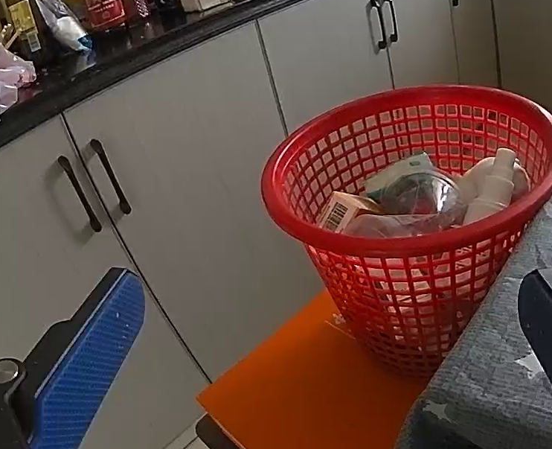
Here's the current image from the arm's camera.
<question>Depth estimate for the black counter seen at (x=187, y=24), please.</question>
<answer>68.2 cm</answer>
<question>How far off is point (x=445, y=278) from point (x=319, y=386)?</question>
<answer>18.0 cm</answer>
